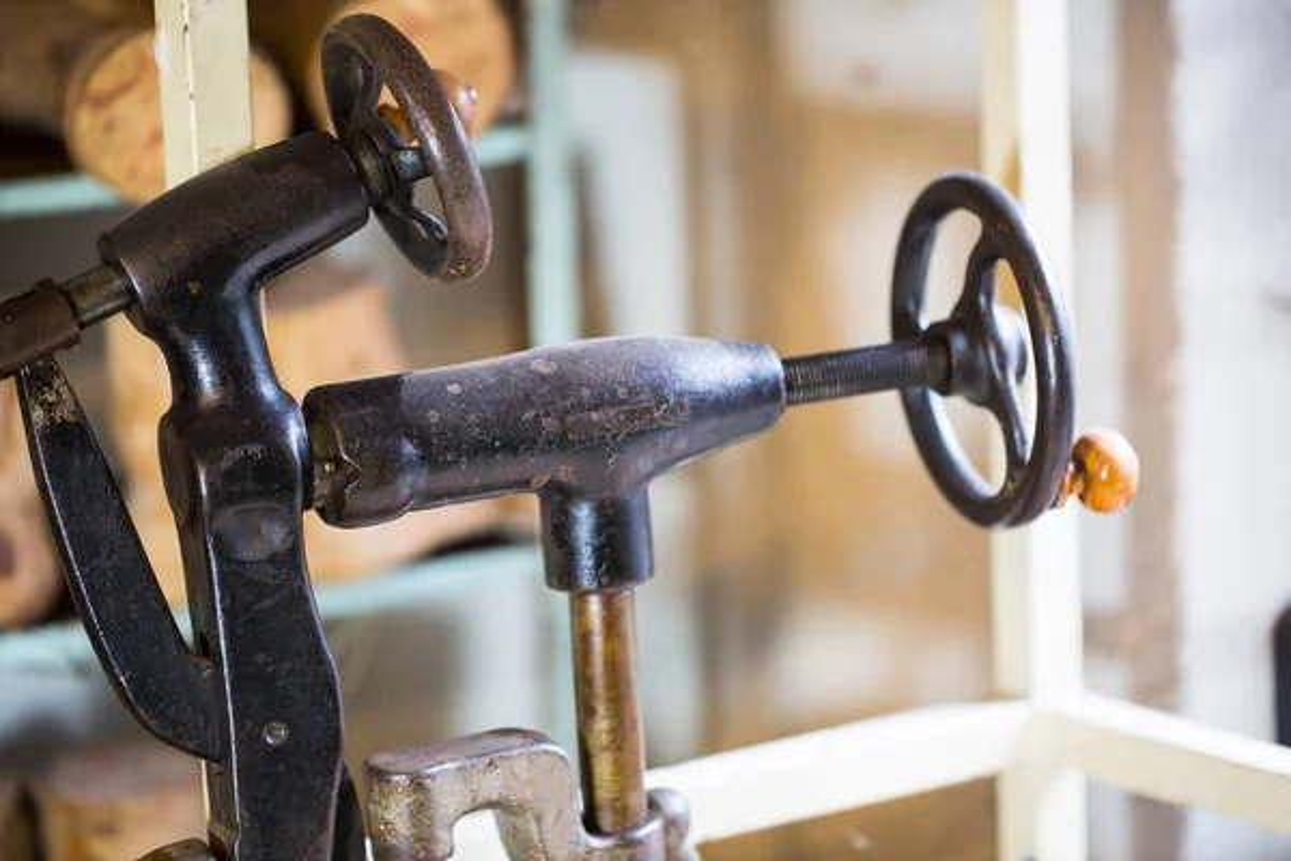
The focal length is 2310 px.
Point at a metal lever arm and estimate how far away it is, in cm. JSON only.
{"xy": [112, 573], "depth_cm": 84.3}
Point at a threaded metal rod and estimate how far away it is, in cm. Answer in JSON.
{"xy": [868, 371], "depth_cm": 97.1}
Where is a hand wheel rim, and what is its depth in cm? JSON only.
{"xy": [1044, 349], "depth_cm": 92.3}
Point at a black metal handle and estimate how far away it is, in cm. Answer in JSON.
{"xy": [396, 158], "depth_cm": 86.2}
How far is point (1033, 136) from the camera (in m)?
1.19
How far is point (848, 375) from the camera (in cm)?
96.6
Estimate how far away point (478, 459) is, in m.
0.87
